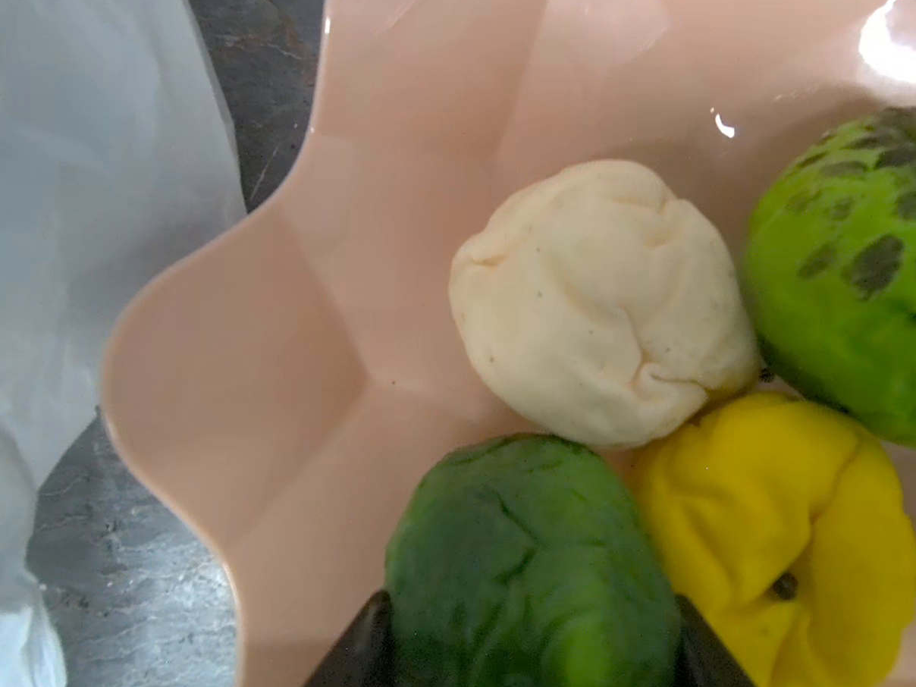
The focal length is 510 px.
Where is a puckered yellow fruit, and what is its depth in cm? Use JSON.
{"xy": [790, 554], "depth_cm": 10.7}
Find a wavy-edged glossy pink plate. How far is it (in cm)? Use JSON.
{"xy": [277, 265], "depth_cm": 11.3}
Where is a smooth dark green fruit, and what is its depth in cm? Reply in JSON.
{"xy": [528, 579], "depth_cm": 7.7}
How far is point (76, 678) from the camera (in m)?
0.154
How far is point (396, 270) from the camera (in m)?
0.135
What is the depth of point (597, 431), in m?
0.111
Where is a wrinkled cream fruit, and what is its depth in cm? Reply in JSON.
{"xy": [600, 302], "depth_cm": 10.4}
